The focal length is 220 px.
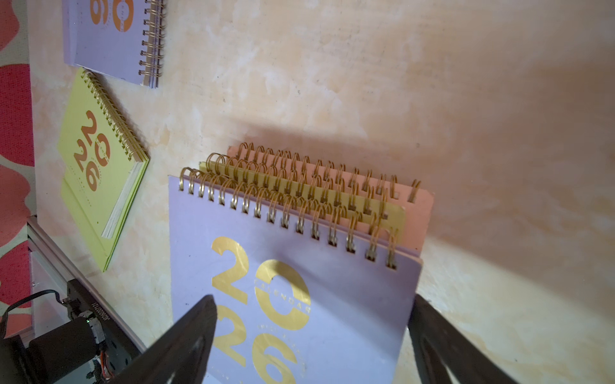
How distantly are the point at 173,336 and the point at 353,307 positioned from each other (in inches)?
2.80

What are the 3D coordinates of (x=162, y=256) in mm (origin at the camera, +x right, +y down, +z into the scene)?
(-169, 76, 249)

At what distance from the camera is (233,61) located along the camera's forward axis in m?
0.176

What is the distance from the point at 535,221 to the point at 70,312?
0.577 metres

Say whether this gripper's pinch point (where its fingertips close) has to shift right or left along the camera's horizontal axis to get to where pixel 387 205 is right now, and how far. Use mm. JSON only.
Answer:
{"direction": "right", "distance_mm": 41}

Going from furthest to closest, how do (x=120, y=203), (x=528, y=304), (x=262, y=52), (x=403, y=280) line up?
(x=120, y=203), (x=262, y=52), (x=528, y=304), (x=403, y=280)

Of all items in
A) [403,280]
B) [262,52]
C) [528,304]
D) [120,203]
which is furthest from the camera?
[120,203]

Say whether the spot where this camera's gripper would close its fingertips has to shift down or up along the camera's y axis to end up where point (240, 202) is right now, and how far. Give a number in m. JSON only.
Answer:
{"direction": "up", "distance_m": 0.042}

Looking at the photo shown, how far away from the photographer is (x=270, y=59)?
0.530 feet

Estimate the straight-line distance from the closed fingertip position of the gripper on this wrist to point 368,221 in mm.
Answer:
50

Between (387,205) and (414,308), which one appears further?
(387,205)

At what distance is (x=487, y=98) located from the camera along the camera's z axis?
11.1 centimetres

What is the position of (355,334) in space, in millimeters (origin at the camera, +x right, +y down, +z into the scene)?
(22, 64, 99)

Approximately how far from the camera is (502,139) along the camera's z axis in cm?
11.0

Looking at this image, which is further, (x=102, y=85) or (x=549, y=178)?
(x=102, y=85)

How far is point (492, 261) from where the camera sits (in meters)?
0.117

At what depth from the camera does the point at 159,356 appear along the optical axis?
6.6 cm

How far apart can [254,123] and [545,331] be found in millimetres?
213

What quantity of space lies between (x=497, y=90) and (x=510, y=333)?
12.1 centimetres

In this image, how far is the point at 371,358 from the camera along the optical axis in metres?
0.097

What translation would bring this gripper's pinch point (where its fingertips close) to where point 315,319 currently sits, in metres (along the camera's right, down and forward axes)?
(0.003, 0.012, 0.013)

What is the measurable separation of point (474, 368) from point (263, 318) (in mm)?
100

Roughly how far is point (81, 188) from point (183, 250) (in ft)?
0.900

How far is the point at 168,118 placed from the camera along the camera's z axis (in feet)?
0.718

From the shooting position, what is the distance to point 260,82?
0.167 metres

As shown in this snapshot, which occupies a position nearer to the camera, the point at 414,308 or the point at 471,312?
the point at 414,308

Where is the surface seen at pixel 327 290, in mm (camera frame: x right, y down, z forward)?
(9, 46, 103)
